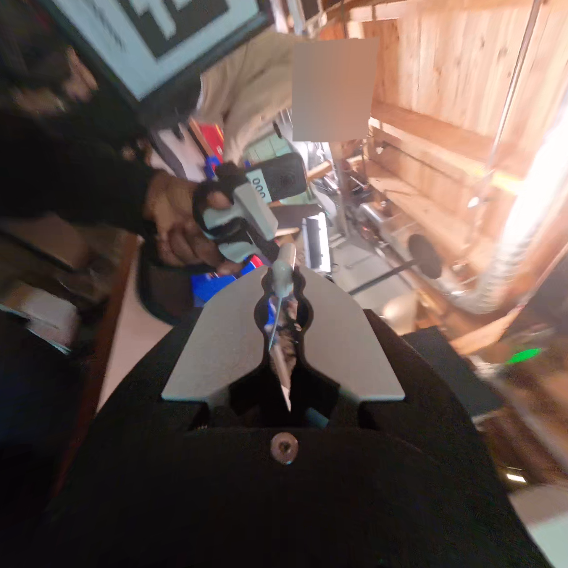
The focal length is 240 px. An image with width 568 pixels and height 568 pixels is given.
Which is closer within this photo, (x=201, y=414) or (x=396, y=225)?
(x=201, y=414)

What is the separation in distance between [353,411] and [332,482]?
0.062 feet

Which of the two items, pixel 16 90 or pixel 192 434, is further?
pixel 16 90

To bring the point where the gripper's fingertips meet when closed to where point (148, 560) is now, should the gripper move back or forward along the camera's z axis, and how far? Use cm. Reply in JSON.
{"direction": "back", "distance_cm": 10.8}

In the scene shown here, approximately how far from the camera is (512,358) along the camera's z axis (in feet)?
10.02

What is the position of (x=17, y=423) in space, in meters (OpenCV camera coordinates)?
(-0.309, 0.161, 0.276)

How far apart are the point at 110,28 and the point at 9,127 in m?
0.27

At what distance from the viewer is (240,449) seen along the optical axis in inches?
1.95

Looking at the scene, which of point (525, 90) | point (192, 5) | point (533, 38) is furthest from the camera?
point (525, 90)

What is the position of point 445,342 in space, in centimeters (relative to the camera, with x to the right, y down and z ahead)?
(55.6, 20.0, 81.9)

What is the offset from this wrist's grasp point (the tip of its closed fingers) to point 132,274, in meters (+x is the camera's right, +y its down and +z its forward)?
(-0.242, -0.006, 0.237)

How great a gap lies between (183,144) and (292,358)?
262.8 cm

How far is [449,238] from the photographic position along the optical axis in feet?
11.55

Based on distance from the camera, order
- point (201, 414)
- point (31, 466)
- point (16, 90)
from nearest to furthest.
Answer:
point (201, 414) → point (31, 466) → point (16, 90)

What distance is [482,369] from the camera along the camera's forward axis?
360.5cm

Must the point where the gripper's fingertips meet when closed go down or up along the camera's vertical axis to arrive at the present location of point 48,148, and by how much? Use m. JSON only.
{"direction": "up", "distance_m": 0.125}

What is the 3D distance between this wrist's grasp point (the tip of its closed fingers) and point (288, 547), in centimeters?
11.8

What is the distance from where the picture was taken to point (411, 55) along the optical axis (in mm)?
3034

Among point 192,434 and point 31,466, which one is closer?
point 192,434

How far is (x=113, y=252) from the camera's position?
141.5 centimetres

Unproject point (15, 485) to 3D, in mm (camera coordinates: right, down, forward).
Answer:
(-250, 187, 221)

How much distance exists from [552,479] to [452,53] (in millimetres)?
6212

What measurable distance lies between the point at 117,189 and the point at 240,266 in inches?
6.04

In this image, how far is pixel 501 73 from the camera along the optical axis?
2.23m

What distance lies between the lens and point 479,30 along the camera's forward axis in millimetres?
2222

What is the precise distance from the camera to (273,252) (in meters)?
0.20

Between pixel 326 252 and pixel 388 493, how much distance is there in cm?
109.7
